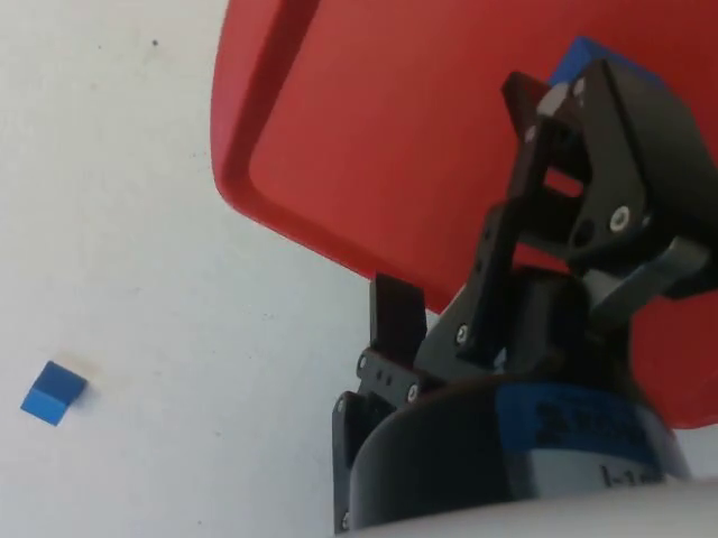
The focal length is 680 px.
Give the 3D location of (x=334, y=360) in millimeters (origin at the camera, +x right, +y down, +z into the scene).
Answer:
(-18, 55, 473)

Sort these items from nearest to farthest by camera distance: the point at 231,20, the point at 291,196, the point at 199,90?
1. the point at 231,20
2. the point at 199,90
3. the point at 291,196

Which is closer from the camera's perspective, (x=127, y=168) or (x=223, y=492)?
(x=127, y=168)

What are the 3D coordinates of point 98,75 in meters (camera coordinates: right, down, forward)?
(-0.144, -0.113, 0.377)

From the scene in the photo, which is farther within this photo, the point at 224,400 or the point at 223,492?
the point at 223,492

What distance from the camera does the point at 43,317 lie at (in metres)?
0.481

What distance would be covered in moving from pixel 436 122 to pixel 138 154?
175 millimetres

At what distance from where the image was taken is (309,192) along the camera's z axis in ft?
1.309

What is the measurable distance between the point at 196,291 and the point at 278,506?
21.7 centimetres

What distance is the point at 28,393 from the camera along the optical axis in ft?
1.655

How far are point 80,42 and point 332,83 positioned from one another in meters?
0.137

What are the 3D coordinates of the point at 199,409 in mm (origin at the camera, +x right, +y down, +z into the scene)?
(-122, 97, 515)

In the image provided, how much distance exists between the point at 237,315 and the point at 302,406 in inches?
3.54

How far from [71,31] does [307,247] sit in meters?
0.171

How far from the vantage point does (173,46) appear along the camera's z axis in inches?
14.30

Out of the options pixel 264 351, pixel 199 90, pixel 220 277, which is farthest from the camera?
pixel 264 351

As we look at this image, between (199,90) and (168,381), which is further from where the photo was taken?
(168,381)

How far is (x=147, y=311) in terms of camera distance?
467mm

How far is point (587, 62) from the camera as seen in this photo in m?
0.314

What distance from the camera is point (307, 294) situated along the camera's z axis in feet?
1.457

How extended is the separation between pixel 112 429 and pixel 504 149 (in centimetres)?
37.1

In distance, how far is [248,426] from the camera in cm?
51.9

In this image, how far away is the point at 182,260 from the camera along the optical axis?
440 millimetres
